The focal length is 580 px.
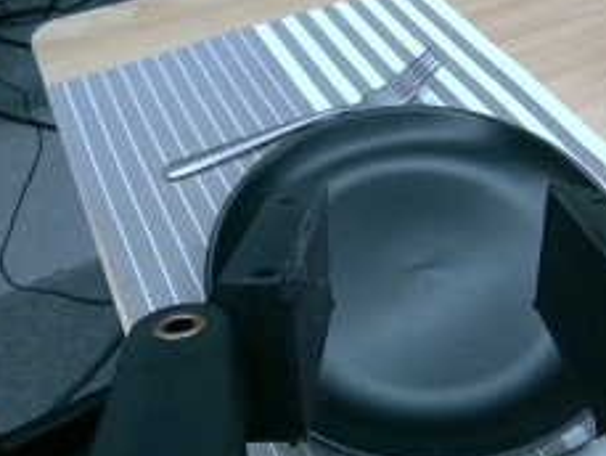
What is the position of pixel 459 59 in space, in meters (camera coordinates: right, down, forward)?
(0.114, -0.123, 0.411)

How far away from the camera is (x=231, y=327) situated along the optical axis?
0.077m

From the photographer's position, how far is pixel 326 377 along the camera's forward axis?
0.853ft

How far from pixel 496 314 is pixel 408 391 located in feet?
0.196

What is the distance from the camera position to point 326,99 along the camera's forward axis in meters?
0.396

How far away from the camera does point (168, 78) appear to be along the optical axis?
42.7 cm

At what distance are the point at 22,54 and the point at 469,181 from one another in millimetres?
1554

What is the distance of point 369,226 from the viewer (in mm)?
312

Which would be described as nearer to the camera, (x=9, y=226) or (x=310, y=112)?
(x=310, y=112)

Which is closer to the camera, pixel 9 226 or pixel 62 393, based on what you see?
pixel 62 393

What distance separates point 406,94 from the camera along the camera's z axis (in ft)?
1.263

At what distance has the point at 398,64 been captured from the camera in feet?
1.360

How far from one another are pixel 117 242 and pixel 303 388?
0.274m

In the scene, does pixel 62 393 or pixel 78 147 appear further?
pixel 62 393

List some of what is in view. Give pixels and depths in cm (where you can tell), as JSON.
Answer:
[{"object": "plate", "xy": [437, 173], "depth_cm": 33.0}, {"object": "fork", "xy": [371, 99]}]

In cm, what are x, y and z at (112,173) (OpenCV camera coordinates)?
(-11.3, -3.2, 37.3)

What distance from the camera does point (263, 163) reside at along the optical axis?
32.5 cm

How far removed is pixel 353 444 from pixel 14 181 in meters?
1.265
